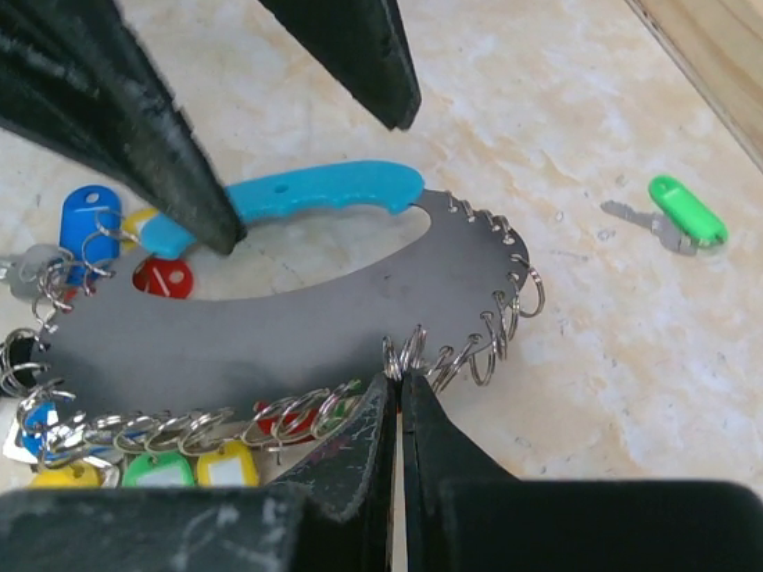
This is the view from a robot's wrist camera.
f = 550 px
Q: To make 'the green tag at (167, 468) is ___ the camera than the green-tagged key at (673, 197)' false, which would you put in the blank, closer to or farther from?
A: farther from
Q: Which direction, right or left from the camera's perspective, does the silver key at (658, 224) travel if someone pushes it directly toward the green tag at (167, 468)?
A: left
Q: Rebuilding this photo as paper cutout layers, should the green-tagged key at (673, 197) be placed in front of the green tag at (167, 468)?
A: no
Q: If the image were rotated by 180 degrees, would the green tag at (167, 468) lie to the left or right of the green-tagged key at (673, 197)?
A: right
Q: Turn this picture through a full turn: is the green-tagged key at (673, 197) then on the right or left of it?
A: right
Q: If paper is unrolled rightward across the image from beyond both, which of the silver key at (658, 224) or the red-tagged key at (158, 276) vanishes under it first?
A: the red-tagged key
